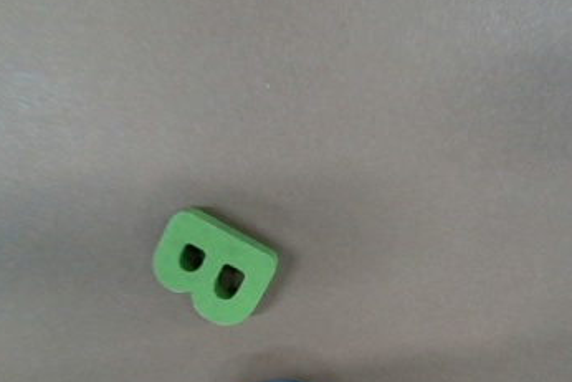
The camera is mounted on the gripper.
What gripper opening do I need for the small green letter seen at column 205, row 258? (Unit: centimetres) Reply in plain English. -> The small green letter seen at column 205, row 258 is roughly 3 centimetres across.
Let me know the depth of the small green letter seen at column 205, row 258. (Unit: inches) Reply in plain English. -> The camera sees the small green letter seen at column 205, row 258 at a depth of 7 inches.
